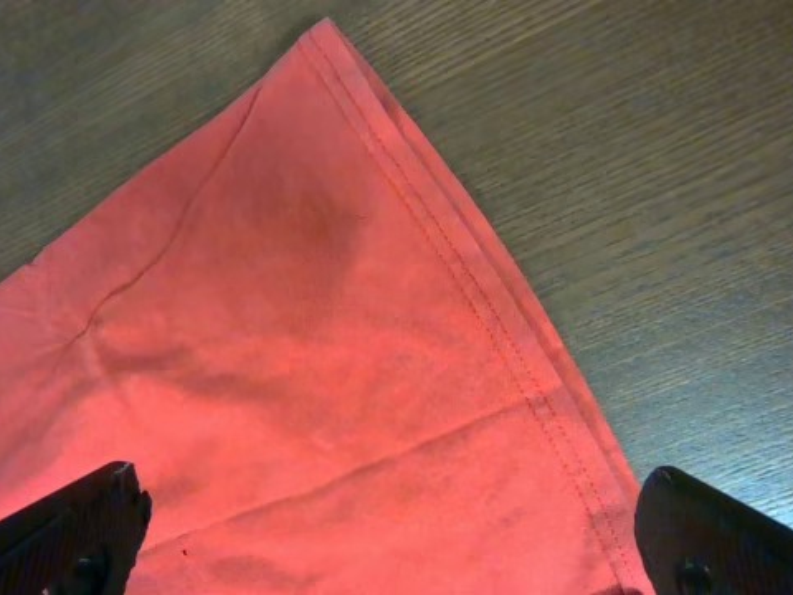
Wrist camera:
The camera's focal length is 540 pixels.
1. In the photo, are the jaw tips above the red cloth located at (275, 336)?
No.
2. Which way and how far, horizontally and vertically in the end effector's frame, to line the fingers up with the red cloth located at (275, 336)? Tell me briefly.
Move 4.7 centimetres left and 3.3 centimetres down.
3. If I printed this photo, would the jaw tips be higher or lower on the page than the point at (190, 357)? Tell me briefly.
The jaw tips are lower in the photo.
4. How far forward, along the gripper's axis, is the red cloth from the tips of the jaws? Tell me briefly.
Around 11.7 centimetres to go.
